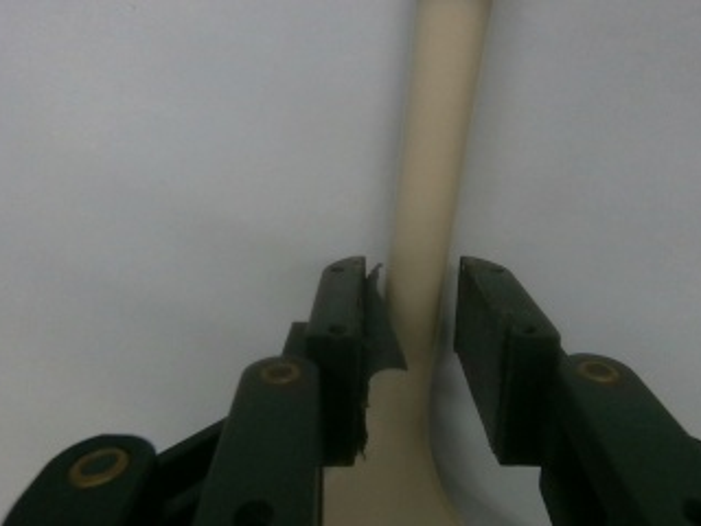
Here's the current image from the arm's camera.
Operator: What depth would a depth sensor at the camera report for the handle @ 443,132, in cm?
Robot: 9.8 centimeters or so.
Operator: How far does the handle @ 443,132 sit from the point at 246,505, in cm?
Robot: That's roughly 7.8 centimeters.
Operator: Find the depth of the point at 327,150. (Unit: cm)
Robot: Somewhere near 11.7 centimeters.
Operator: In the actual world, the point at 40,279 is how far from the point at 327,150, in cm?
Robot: Around 8.7 centimeters, point to point.
